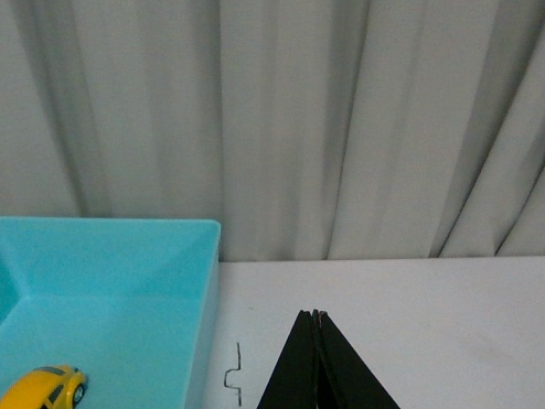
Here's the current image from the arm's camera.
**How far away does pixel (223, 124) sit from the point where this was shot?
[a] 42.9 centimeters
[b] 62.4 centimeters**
a

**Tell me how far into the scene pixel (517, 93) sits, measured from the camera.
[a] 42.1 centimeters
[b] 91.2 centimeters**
a

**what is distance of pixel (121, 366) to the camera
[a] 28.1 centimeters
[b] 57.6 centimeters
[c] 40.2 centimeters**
c

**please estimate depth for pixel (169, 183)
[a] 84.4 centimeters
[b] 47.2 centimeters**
b

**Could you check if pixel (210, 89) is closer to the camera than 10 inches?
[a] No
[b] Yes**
a

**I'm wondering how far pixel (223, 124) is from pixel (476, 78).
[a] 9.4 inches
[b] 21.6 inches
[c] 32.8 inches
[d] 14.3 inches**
a

